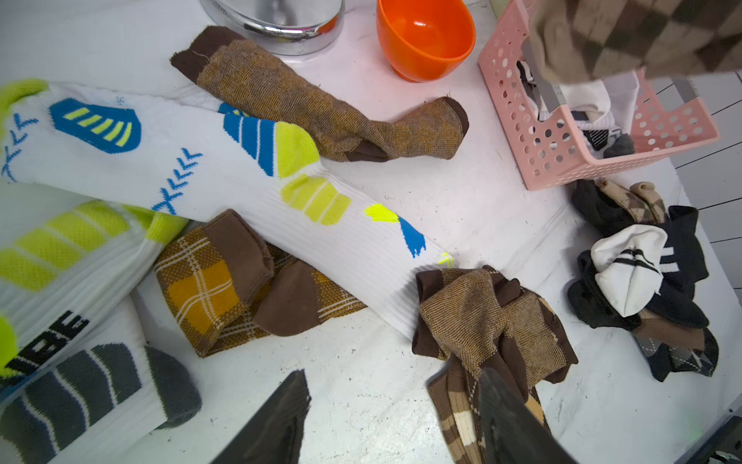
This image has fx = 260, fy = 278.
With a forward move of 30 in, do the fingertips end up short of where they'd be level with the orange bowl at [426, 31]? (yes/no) No
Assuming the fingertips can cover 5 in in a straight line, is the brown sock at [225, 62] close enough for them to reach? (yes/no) No
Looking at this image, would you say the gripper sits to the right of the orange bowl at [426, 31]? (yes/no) No
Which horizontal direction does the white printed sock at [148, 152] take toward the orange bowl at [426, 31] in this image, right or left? Right
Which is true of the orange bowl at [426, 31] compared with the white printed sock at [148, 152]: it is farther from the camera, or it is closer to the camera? Farther
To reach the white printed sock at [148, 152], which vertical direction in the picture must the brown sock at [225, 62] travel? Down
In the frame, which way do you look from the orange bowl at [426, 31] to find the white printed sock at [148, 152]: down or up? Down
